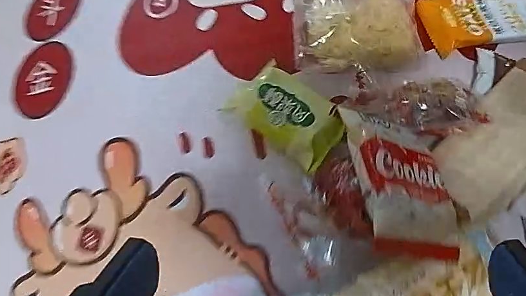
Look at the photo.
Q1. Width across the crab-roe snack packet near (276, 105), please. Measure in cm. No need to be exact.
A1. ~4 cm

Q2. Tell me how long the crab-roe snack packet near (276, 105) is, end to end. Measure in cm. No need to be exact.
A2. ~6 cm

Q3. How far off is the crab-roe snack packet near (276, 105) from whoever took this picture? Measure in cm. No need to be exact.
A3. ~23 cm

